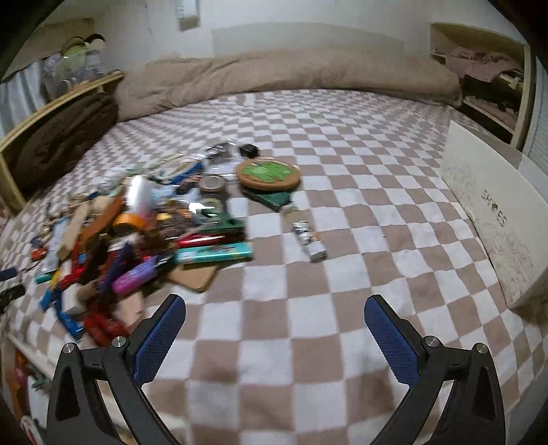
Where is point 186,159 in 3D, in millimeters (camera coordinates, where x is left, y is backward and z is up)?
(188, -396, 160)

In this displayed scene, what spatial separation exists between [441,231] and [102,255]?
1.436ft

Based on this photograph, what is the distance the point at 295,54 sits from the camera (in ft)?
2.356

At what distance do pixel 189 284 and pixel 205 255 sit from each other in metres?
0.034

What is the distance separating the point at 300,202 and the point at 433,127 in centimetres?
62.1

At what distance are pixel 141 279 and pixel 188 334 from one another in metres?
0.080

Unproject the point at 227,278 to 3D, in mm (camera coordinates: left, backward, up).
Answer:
(47, -200, -42)

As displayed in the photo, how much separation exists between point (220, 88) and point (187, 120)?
1.079 feet

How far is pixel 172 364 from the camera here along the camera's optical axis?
135 millimetres

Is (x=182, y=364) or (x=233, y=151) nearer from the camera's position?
(x=182, y=364)

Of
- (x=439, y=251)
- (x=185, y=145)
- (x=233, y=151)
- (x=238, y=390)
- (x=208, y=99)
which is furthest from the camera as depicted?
(x=208, y=99)

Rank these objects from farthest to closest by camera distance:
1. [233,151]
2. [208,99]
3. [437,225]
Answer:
[208,99], [233,151], [437,225]

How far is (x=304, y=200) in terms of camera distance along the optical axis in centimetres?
26.8

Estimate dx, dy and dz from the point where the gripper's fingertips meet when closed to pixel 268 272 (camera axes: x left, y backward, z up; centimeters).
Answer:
(0.8, -7.1, 0.1)

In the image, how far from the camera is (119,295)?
6.67 inches

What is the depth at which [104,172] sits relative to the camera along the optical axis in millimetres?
435

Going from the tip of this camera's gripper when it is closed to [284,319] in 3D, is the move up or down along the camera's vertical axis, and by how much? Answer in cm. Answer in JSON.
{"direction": "down", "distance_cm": 3.2}

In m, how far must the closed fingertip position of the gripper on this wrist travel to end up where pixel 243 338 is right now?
0.058

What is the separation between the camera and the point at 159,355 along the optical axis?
0.071m

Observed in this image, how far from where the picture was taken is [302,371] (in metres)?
0.130

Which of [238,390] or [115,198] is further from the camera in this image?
[115,198]

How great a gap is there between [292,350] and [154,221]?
0.207 metres

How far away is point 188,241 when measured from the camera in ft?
0.716

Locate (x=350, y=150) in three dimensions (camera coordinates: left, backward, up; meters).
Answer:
(-0.142, -0.367, 0.164)

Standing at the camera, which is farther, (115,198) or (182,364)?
(115,198)

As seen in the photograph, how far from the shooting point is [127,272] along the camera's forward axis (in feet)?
0.606

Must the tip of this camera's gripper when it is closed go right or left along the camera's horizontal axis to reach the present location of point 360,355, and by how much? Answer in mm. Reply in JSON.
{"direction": "right", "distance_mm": 63}
